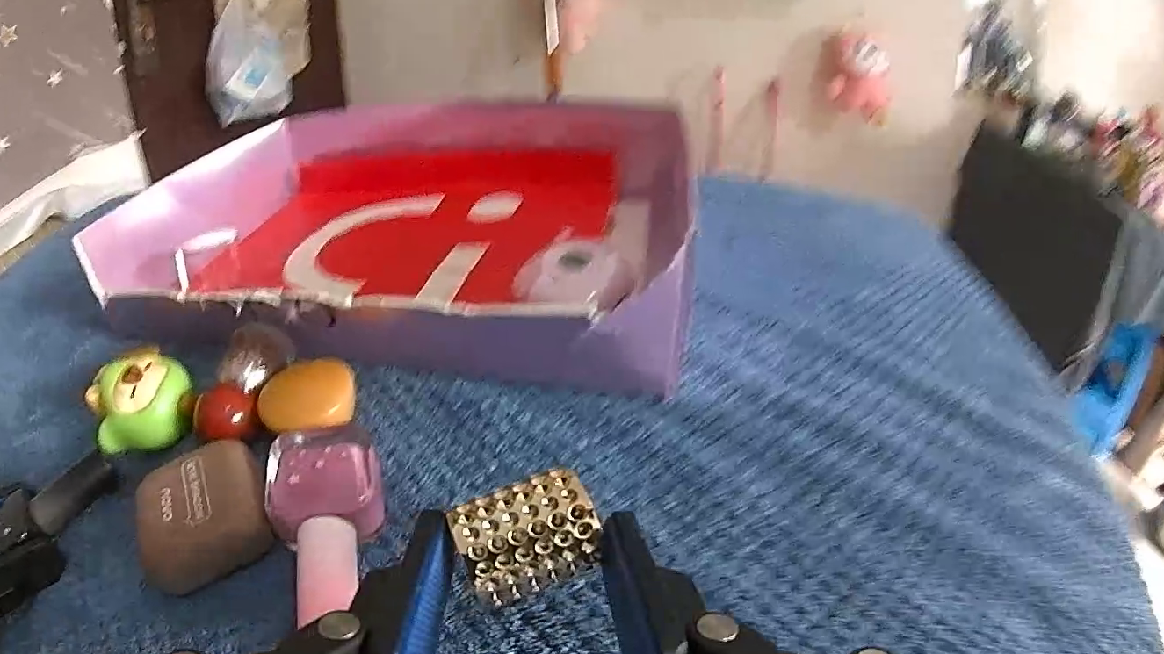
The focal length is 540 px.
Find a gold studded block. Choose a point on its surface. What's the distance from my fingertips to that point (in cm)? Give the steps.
Where the fingertips would meet: at (529, 538), depth: about 12.9 cm
Gold studded block: at (528, 535), depth: about 10.8 cm
Forward = object depth - fingertip depth = 10.8 - 12.9 = -2.1 cm
Right of the fingertips: about 0.0 cm
Down from the fingertips: about -0.7 cm
Distance = sqrt(forward^2 + right^2 + down^2) = sqrt((-2.1)^2 + 0.0^2 + (-0.7)^2) = 2.2 cm
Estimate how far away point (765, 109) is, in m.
1.124
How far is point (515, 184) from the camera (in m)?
0.352
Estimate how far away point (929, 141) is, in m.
1.016
